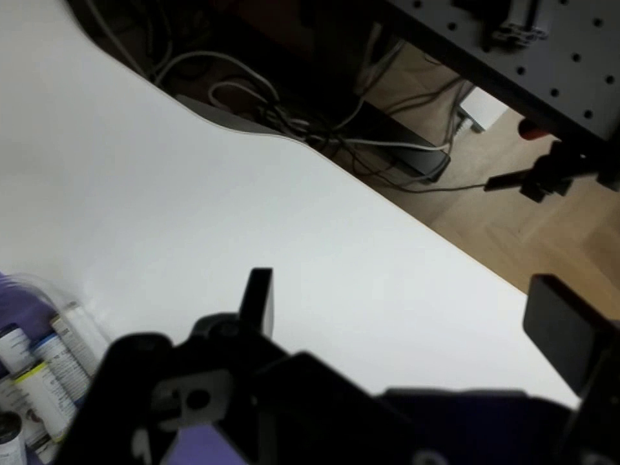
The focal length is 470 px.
### Say whether the box at (14, 299) sits closer to the lens than the spot at (379, 92) does.
A: No B: Yes
B

### Tell me how far into the scene the spot at (11, 259) sits, measured from the camera.
A: 0.802 meters B: 0.198 meters C: 0.399 meters
C

### Camera distance of the spot at (418, 316)?
A: 0.402 meters B: 0.729 meters C: 0.221 meters D: 0.122 meters
A

### Assess if the spot at (268, 314) is at a larger distance from the camera than the spot at (285, 28).
A: No B: Yes
A

